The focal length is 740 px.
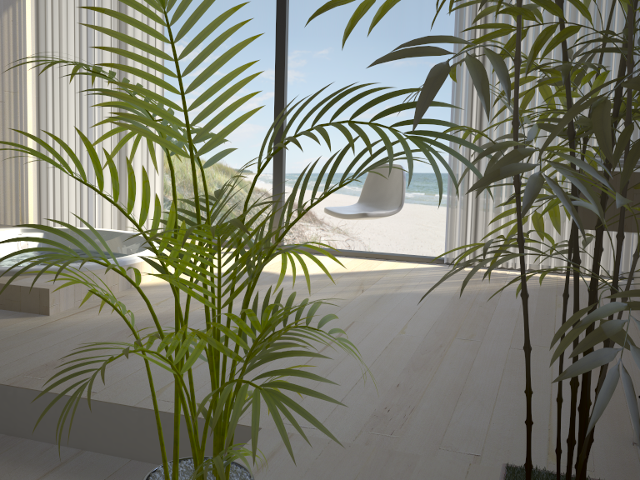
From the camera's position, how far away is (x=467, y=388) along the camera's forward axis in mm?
2581

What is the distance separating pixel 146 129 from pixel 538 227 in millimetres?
755

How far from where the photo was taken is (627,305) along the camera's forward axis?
3.34ft

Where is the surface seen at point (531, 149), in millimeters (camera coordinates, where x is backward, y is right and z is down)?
(-1016, 290, -124)

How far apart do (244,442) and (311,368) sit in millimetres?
583

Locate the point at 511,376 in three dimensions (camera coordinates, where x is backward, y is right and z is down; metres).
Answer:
(-2.73, 0.69, 0.49)

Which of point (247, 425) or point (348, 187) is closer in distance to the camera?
point (247, 425)

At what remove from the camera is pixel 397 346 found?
306 centimetres

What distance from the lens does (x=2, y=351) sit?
2824 mm

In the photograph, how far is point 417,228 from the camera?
605 inches

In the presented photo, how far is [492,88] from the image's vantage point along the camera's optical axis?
462 centimetres

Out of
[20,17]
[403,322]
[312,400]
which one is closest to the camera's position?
[312,400]

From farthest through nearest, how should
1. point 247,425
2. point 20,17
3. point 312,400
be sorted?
point 20,17 > point 312,400 > point 247,425

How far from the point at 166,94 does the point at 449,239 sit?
10743 millimetres

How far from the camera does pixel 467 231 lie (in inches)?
188

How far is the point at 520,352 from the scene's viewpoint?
119 inches

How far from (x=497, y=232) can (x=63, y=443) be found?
3.11 metres

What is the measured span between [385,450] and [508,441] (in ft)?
1.22

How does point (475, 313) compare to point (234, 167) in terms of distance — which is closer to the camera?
point (475, 313)

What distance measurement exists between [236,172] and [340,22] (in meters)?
3.73

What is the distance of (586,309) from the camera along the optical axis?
107 cm

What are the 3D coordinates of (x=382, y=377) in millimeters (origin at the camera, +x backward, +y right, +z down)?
(-2663, 221, 490)

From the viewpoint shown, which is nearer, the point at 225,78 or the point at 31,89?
the point at 225,78
